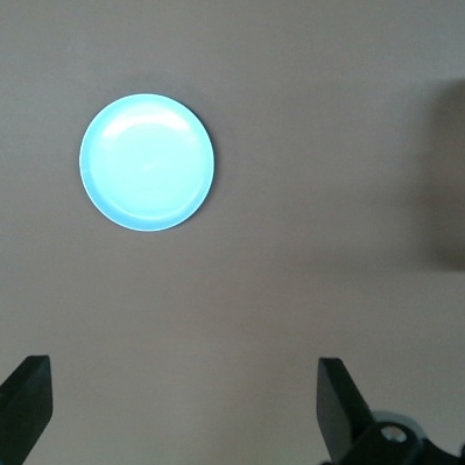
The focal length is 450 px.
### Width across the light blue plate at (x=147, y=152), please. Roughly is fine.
18 cm

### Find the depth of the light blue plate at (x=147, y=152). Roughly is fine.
62 cm

